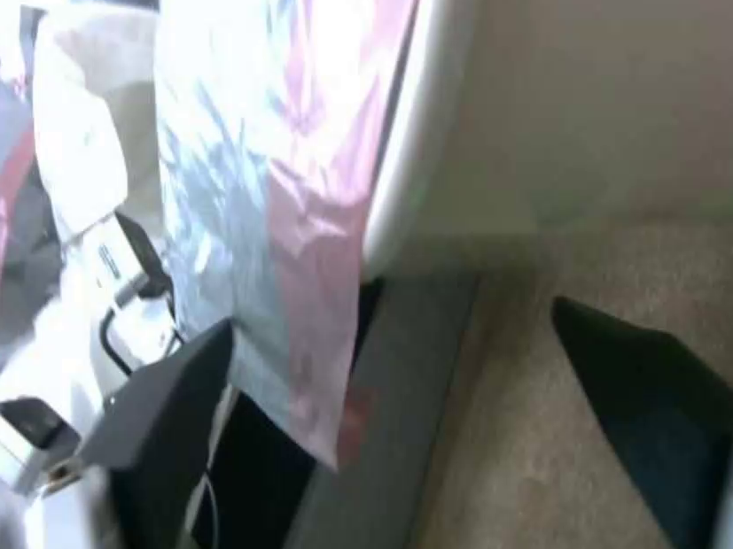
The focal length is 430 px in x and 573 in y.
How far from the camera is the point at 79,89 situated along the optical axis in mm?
355

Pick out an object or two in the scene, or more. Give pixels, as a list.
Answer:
- cream-beige plastic trash can (417, 130)

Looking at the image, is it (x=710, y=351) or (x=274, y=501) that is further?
(x=274, y=501)

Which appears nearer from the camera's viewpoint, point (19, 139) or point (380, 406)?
point (19, 139)

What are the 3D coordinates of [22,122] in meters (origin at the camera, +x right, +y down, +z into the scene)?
(-0.389, -0.129, 0.480)

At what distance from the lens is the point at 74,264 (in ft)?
1.524

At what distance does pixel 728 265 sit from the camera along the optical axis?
0.449 meters

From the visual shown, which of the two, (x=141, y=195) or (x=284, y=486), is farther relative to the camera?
(x=284, y=486)

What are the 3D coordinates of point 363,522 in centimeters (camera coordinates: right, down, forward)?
(-0.4, 26.9, 61.7)

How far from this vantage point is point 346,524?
60.1 centimetres

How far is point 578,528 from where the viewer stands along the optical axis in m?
0.469

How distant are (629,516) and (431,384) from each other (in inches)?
12.01

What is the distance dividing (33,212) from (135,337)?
350 mm

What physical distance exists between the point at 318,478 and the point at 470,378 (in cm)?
27.1

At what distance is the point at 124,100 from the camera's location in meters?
0.384

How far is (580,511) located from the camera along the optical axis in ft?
1.559

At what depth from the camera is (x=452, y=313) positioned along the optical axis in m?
0.716

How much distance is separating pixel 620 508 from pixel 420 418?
293mm
